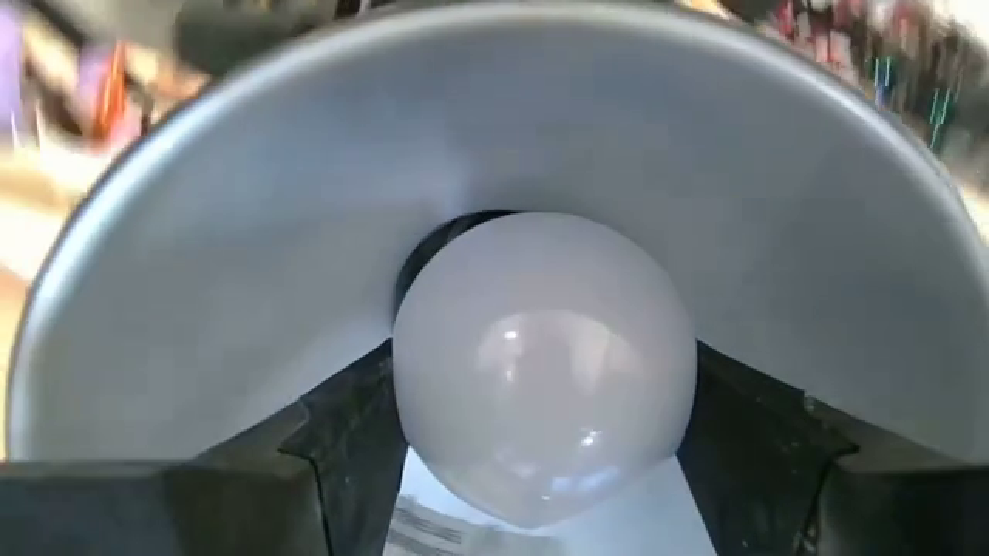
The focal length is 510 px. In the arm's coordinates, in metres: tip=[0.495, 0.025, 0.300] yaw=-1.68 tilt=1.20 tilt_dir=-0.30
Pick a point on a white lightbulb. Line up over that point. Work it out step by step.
White lightbulb: pixel (540, 371)
Going straight down, the gripper lands at: (544, 365)
Error right in the image ≈ -0.016 m
Error up in the image ≈ -0.022 m
Image right, in the arm's axes = (cos(yaw), sin(yaw)) = (cos(-1.68), sin(-1.68)) = (-0.109, -0.994)
Image up, in the arm's axes = (-sin(yaw), cos(yaw)) = (0.994, -0.109)
Move = error right × image right + error up × image up = -0.016 × (-0.109, -0.994) + (-0.022) × (0.994, -0.109) = (-0.020, 0.018) m
Target = tip + move = (0.495, 0.025) + (-0.020, 0.018) = (0.475, 0.043) m
Distance to move = √((-0.020)² + 0.018²) = 0.027 m
Lined up already (within 0.02 m)? 0.027 ≥ 0.02, so no
